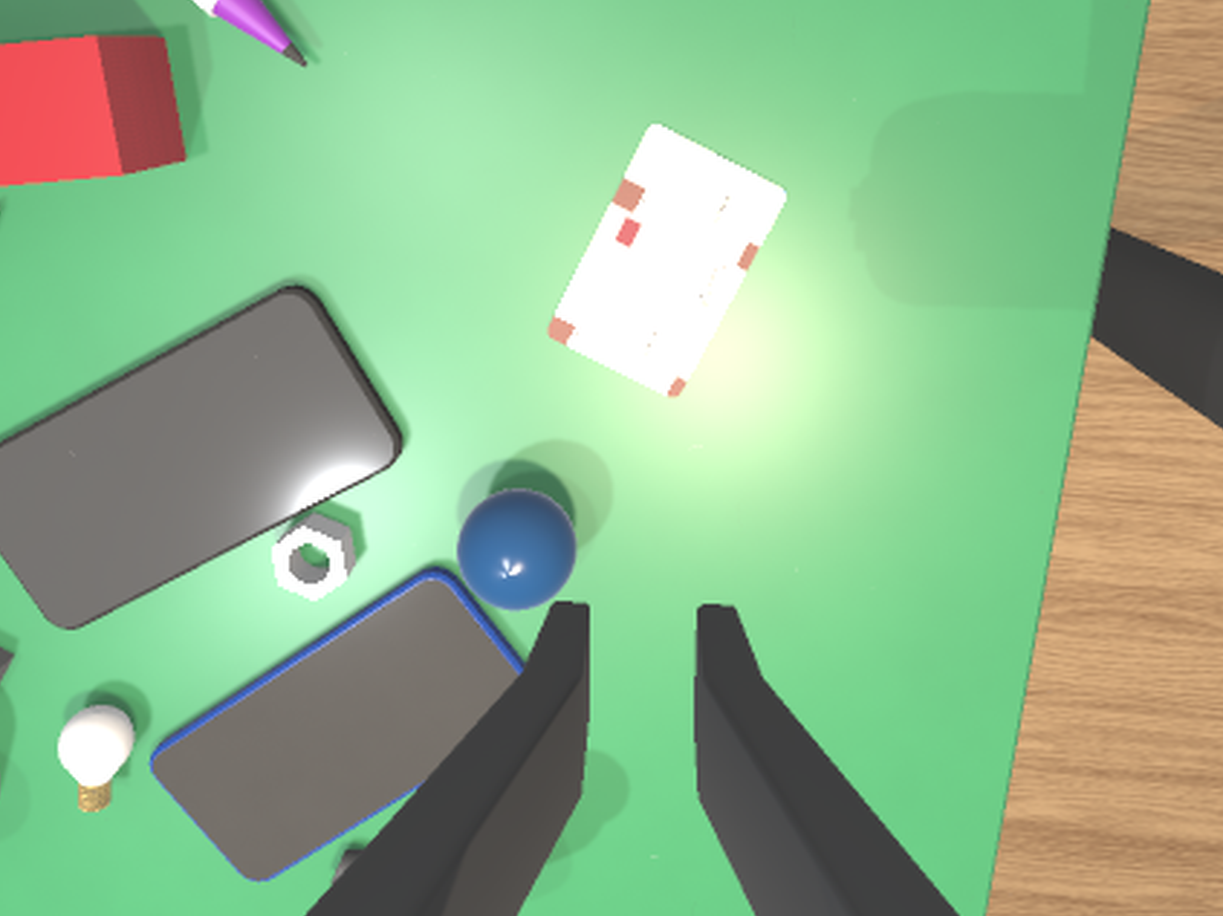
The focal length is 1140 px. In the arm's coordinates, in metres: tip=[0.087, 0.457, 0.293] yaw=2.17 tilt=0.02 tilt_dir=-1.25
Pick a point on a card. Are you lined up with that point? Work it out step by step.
Card: at (666, 261)
Where the gripper would land: (665, 265)
Gap right in the picture: about 0.001 m
Gap up in the picture: about 0.001 m
Picture right, in the arm's axes = (cos(yaw), sin(yaw)) = (cos(2.17), sin(2.17)) = (-0.564, 0.826)
Picture up, in the arm's axes = (-sin(yaw), cos(yaw)) = (-0.826, -0.564)
Move = gap right * picture right + gap up * picture up = 0.001 * (-0.564, 0.826) + 0.001 * (-0.826, -0.564) = (-0.001, 0.000) m
New position = tip + move = (0.087, 0.457) + (-0.001, 0.000) = (0.086, 0.457) m
Distance to move = sqrt((-0.001)^2 + 0.000^2) = 0.001 m
Lined up (within 0.02 m)? 0.001 < 0.02, so yes
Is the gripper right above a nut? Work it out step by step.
Nut: at (302, 570)
Where the gripper would land: (665, 265)
Gap right in the picture: about -0.134 m
Gap up in the picture: about -0.119 m
Picture right, in the arm's axes = (cos(yaw), sin(yaw)) = (cos(2.17), sin(2.17)) = (-0.564, 0.826)
Picture up, in the arm's axes = (-sin(yaw), cos(yaw)) = (-0.826, -0.564)
Move = gap right * picture right + gap up * picture up = -0.134 * (-0.564, 0.826) + (-0.119) * (-0.826, -0.564) = (0.174, -0.044) m
New position = tip + move = (0.087, 0.457) + (0.174, -0.044) = (0.261, 0.413) m
Distance to move = sqrt(0.174^2 + (-0.044)^2) = 0.179 m
Lined up (within 0.02 m)? 0.179 >= 0.02, so no
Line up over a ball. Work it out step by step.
Ball: at (516, 550)
Where the gripper would land: (665, 265)
Gap right in the picture: about -0.049 m
Gap up in the picture: about -0.093 m
Picture right, in the arm's axes = (cos(yaw), sin(yaw)) = (cos(2.17), sin(2.17)) = (-0.564, 0.826)
Picture up, in the arm's axes = (-sin(yaw), cos(yaw)) = (-0.826, -0.564)
Move = gap right * picture right + gap up * picture up = -0.049 * (-0.564, 0.826) + (-0.093) * (-0.826, -0.564) = (0.104, 0.012) m
New position = tip + move = (0.087, 0.457) + (0.104, 0.012) = (0.191, 0.469) m
Distance to move = sqrt(0.104^2 + 0.012^2) = 0.105 m
Lined up before moving (within 0.02 m)? 0.105 >= 0.02, so no
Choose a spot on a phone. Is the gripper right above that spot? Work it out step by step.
Phone: at (180, 458)
Where the gripper would land: (665, 265)
Gap right in the picture: about -0.176 m
Gap up in the picture: about -0.075 m
Picture right, in the arm's axes = (cos(yaw), sin(yaw)) = (cos(2.17), sin(2.17)) = (-0.564, 0.826)
Picture up, in the arm's axes = (-sin(yaw), cos(yaw)) = (-0.826, -0.564)
Move = gap right * picture right + gap up * picture up = -0.176 * (-0.564, 0.826) + (-0.075) * (-0.826, -0.564) = (0.161, -0.103) m
New position = tip + move = (0.087, 0.457) + (0.161, -0.103) = (0.248, 0.354) m
Distance to move = sqrt(0.161^2 + (-0.103)^2) = 0.191 m
Lined up (within 0.02 m)? 0.191 >= 0.02, so no
